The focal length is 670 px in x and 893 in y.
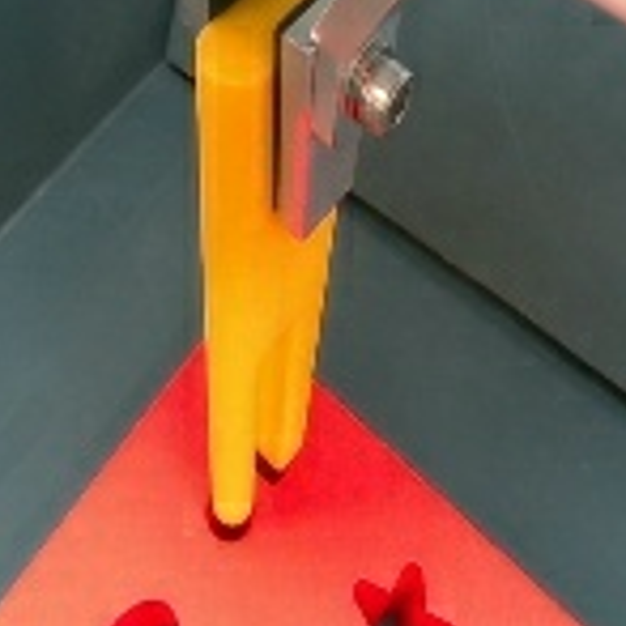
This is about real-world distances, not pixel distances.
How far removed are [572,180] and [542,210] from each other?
17 mm

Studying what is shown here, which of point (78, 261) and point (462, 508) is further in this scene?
point (78, 261)

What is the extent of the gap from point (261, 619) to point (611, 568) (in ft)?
0.544

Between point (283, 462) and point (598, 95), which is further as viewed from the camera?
point (598, 95)

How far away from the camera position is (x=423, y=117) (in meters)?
0.361

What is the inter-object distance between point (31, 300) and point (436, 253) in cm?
22.2

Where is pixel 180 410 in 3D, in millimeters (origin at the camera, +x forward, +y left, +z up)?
(270, 55, -30)

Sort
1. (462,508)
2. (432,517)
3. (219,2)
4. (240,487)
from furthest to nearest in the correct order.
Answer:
(462,508)
(432,517)
(240,487)
(219,2)

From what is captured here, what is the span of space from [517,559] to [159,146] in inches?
10.17

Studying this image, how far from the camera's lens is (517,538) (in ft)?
1.023

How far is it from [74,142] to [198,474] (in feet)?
0.672

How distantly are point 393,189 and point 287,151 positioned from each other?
24.6cm

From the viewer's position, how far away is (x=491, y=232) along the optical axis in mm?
356

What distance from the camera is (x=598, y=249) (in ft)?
1.101

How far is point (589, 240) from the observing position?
336 mm

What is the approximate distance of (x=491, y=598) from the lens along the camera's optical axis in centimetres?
24.9

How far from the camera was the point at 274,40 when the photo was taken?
124 millimetres

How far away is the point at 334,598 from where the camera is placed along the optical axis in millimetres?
243

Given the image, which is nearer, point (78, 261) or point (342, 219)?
point (78, 261)

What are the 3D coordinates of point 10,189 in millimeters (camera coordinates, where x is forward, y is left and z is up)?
(360, 172, 53)

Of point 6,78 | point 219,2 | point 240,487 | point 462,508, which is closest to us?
point 219,2

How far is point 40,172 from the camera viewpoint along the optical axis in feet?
1.225

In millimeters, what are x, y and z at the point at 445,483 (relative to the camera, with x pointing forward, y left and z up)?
(320, -61, -60)
